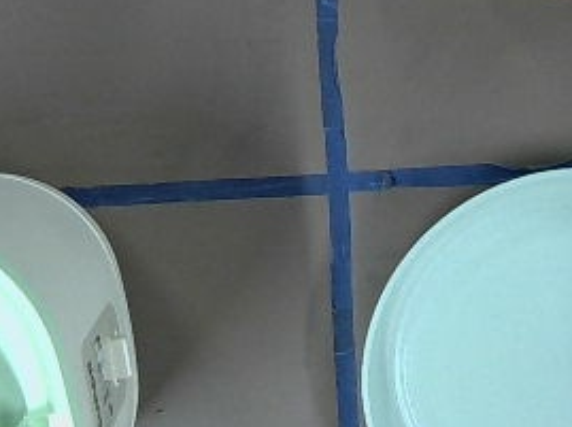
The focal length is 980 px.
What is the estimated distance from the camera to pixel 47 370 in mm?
320

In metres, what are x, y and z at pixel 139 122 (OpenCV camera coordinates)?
(-0.070, -0.044, 0.470)

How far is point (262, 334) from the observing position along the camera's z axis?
1.600 ft

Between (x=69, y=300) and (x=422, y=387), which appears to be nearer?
(x=69, y=300)

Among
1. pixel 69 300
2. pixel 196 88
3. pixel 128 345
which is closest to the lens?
pixel 69 300

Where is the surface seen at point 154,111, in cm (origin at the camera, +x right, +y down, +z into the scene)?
(-6.3, -4.9, 46.8)

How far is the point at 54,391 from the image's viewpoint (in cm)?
32.1

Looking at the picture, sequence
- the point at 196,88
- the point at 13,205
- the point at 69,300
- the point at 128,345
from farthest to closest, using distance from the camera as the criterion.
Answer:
the point at 196,88 > the point at 128,345 > the point at 13,205 > the point at 69,300

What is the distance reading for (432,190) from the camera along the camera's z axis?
0.471 m

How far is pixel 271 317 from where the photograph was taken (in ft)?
1.594

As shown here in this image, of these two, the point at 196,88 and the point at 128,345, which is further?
the point at 196,88

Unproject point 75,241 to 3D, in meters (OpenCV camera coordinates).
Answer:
(-0.086, 0.011, 0.404)

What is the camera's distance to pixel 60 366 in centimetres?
32.4

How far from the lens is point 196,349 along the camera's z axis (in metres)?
0.490

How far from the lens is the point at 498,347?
1.560 feet

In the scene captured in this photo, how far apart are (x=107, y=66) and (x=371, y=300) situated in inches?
6.68

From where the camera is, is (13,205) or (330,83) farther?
(330,83)

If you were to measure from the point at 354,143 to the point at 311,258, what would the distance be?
6.0 centimetres

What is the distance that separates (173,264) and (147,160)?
5.3 cm

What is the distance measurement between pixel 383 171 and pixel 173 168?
10.1 centimetres

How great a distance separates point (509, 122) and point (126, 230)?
0.191 m

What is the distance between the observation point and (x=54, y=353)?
1.061 feet

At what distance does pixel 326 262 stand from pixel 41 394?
19.3 centimetres
